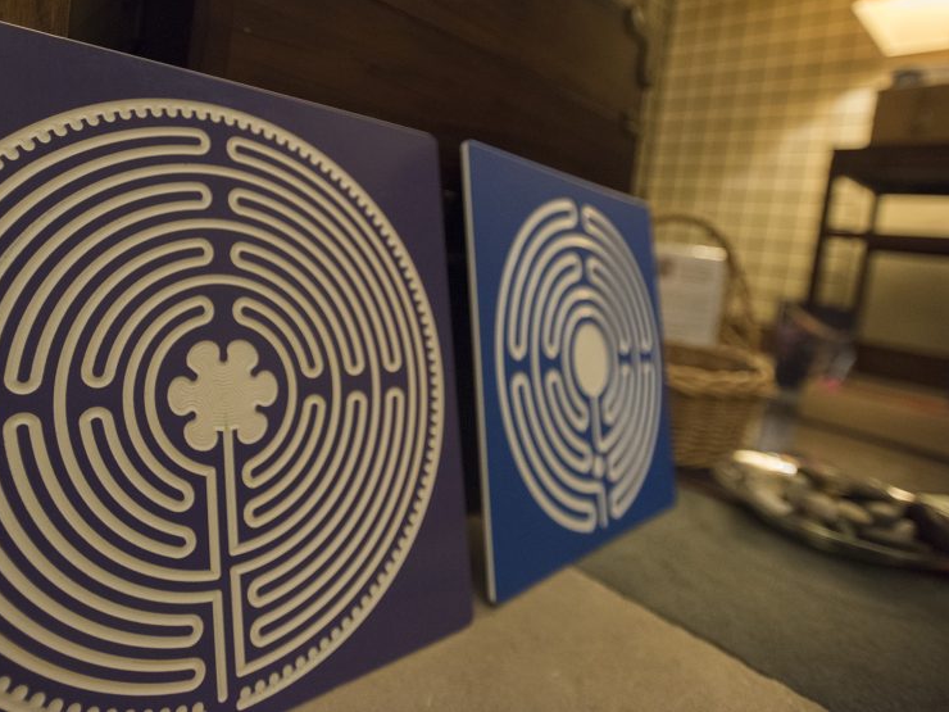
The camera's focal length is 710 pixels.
End to end, the small blue labyrinth board seen at (562, 364) spans about 277 mm.
The small blue labyrinth board seen at (562, 364) and the basket handle seen at (736, 285) sit about 512 mm from each other.
The width of the white paper card seen at (691, 291) is 86 mm.
Of the small blue labyrinth board seen at (562, 364) and the white paper card seen at (691, 291), the shallower in depth is the small blue labyrinth board.
